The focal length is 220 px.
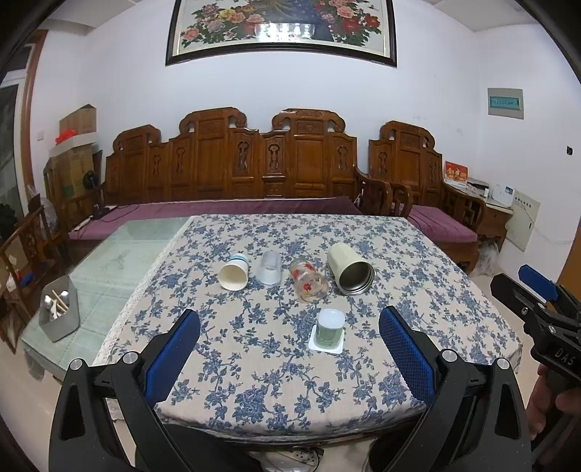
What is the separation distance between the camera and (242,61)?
46.81 inches

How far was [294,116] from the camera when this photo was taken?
1.387 meters

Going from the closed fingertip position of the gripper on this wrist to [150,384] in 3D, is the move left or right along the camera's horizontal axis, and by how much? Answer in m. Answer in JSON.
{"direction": "left", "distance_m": 0.050}

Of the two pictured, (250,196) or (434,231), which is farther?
(250,196)

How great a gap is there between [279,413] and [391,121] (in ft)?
6.016

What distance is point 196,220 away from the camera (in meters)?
0.875

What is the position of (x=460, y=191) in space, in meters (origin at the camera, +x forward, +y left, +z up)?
(1.321, -1.318, 0.427)

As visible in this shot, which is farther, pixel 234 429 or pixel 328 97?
pixel 328 97

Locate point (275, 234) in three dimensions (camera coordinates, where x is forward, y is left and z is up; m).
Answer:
(0.775, 0.052, 0.042)

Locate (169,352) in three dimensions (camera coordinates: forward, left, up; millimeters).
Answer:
(75, 50, -43)

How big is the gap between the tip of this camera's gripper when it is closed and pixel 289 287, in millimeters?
403

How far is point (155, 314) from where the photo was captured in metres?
0.412

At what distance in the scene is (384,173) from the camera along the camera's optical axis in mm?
1530

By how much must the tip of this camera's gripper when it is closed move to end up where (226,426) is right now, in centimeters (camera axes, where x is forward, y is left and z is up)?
(10.8, 9.4, -22.7)

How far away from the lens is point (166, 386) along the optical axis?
0.219ft

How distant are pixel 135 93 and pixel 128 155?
561 mm

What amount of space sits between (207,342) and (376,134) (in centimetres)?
171.2

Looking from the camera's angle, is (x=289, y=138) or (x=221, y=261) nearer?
(x=221, y=261)

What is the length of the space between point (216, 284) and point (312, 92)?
149.0cm

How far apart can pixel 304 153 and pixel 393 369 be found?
145.3cm

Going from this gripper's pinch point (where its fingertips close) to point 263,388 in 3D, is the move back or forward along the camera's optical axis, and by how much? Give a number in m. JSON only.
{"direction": "forward", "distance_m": 0.170}

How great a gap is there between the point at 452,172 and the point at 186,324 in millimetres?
2131

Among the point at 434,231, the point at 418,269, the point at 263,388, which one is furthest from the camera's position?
the point at 434,231

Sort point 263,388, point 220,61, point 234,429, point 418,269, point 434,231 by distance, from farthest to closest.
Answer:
point 220,61 → point 434,231 → point 418,269 → point 263,388 → point 234,429

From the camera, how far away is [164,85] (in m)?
1.207

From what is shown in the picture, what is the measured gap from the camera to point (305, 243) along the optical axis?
0.725 meters

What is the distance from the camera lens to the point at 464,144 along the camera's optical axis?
1.421m
